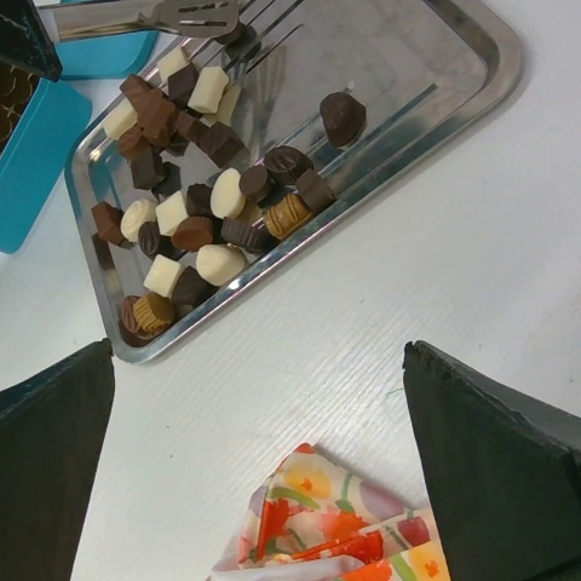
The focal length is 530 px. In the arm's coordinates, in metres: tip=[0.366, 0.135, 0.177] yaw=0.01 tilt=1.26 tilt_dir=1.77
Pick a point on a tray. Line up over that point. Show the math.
Tray: pixel (420, 55)
Spot straight below the gripper: (414, 407)
Error right in the picture: about 0.026 m
Error up in the picture: about 0.227 m
Picture right, in the arm's axes = (cos(yaw), sin(yaw)) = (cos(0.01), sin(0.01)) = (1.000, 0.010)
Picture up, in the arm's axes = (-sin(yaw), cos(yaw)) = (-0.010, 1.000)
Move = error right * picture right + error up * picture up = 0.026 * (1.000, 0.010) + 0.227 * (-0.010, 1.000) = (0.024, 0.227) m
New position = tip + move = (0.366, 0.135) + (0.024, 0.227) = (0.390, 0.362) m
Distance to move = sqrt(0.024^2 + 0.227^2) = 0.228 m
Already lined up (within 0.02 m)? 0.228 >= 0.02, so no
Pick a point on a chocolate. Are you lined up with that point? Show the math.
Chocolate: pixel (341, 111)
Spot straight below the gripper: (414, 407)
Error right in the picture: about -0.025 m
Error up in the picture: about 0.192 m
Picture right, in the arm's axes = (cos(yaw), sin(yaw)) = (cos(0.01), sin(0.01)) = (1.000, 0.010)
Picture up, in the arm's axes = (-sin(yaw), cos(yaw)) = (-0.010, 1.000)
Move = error right * picture right + error up * picture up = -0.025 * (1.000, 0.010) + 0.192 * (-0.010, 1.000) = (-0.027, 0.192) m
New position = tip + move = (0.366, 0.135) + (-0.027, 0.192) = (0.339, 0.327) m
Distance to move = sqrt((-0.027)^2 + 0.192^2) = 0.194 m
Lined up (within 0.02 m)? 0.194 >= 0.02, so no
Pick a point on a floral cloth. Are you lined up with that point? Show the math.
Floral cloth: pixel (323, 517)
Spot straight below the gripper: (414, 407)
Error right in the picture: about -0.052 m
Error up in the picture: about -0.056 m
Picture right, in the arm's axes = (cos(yaw), sin(yaw)) = (cos(0.01), sin(0.01)) = (1.000, 0.010)
Picture up, in the arm's axes = (-sin(yaw), cos(yaw)) = (-0.010, 1.000)
Move = error right * picture right + error up * picture up = -0.052 * (1.000, 0.010) + (-0.056) * (-0.010, 1.000) = (-0.051, -0.057) m
New position = tip + move = (0.366, 0.135) + (-0.051, -0.057) = (0.315, 0.078) m
Distance to move = sqrt((-0.051)^2 + (-0.057)^2) = 0.076 m
Lined up (within 0.02 m)? 0.076 >= 0.02, so no
